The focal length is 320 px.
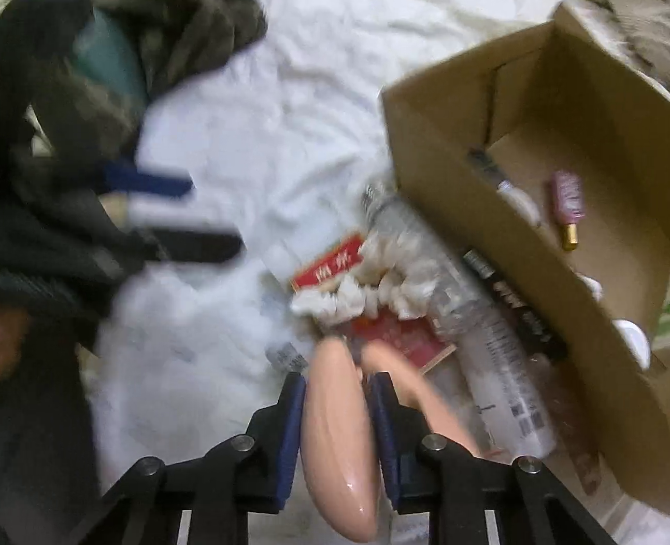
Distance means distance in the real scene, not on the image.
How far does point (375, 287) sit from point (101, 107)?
0.37 m

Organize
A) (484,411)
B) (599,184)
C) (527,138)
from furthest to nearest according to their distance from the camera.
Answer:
(527,138)
(599,184)
(484,411)

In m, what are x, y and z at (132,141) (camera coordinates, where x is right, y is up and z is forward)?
(-0.254, 0.171, 0.320)

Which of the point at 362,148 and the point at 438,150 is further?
the point at 362,148

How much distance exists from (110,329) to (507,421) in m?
0.30

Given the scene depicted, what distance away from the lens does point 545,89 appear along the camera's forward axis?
7.78 inches

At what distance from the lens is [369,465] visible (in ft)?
0.28

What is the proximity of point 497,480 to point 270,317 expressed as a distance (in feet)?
0.55

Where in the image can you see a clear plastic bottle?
(490,362)

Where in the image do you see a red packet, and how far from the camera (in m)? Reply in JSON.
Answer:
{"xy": [330, 271], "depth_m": 0.187}

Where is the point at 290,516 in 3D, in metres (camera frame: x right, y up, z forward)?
(-0.028, -0.146, 0.150)

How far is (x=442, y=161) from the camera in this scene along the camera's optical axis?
0.430 feet

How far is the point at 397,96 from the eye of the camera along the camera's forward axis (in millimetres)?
143

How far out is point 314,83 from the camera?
1.001ft

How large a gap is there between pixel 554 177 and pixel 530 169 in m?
0.02

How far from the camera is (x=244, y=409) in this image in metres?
0.18

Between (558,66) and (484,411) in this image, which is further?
(558,66)

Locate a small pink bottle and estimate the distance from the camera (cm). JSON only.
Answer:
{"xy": [567, 201], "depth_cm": 17.9}

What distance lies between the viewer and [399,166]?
0.589 feet

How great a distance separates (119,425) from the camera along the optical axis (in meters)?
0.19
